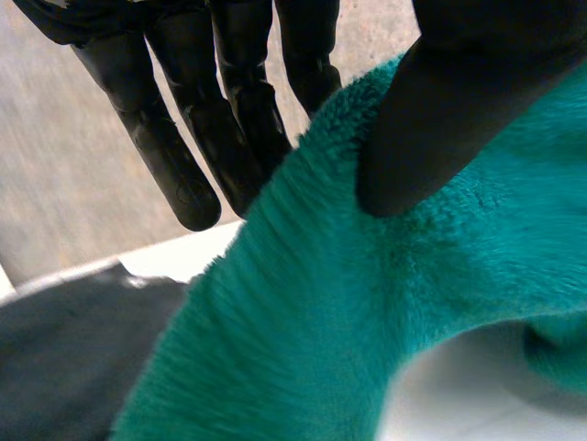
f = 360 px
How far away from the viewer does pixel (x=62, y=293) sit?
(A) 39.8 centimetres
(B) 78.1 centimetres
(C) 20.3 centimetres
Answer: A
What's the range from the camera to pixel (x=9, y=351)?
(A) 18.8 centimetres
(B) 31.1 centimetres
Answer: B
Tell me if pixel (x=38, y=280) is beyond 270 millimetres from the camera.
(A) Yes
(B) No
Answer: A
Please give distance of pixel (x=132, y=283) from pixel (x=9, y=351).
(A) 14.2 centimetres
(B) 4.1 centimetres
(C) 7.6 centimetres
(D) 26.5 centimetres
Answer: A
